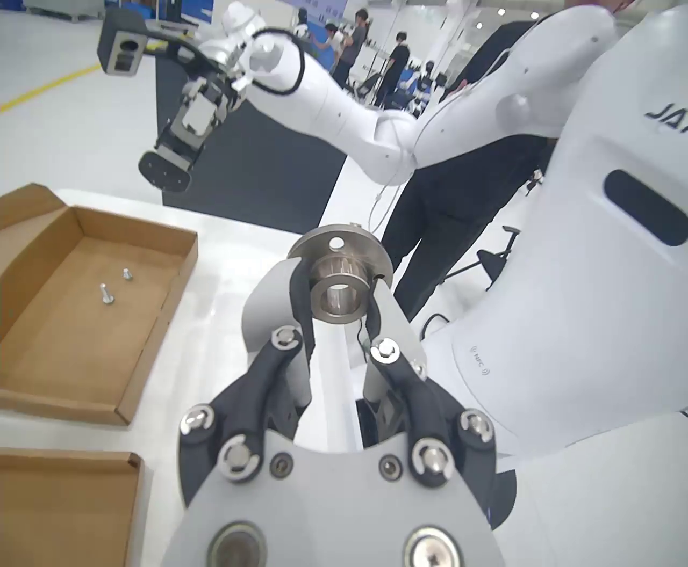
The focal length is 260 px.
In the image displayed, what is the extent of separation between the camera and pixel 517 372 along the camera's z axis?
0.283 meters

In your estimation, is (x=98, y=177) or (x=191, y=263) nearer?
(x=191, y=263)

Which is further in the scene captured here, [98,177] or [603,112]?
[98,177]

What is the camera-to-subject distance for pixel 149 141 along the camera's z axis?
2.009 metres

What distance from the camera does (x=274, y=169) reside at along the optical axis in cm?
111.1

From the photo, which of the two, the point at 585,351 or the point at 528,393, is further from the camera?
the point at 528,393

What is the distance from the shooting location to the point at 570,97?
271mm

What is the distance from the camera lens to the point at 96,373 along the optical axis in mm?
331

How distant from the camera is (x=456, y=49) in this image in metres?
5.191

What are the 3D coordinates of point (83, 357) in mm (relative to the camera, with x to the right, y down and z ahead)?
(-351, 99, 337)

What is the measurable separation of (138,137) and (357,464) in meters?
2.826

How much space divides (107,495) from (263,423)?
14.30 inches

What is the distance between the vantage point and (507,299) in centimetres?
30.1

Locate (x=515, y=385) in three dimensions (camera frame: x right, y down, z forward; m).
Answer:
(0.207, 0.114, 0.285)

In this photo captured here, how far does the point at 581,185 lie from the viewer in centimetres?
20.5

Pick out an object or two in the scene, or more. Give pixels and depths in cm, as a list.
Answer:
- metal flanged hub [339,279]: 12.6 cm

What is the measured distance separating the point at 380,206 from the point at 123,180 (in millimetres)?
2186

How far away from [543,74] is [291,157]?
0.957 m
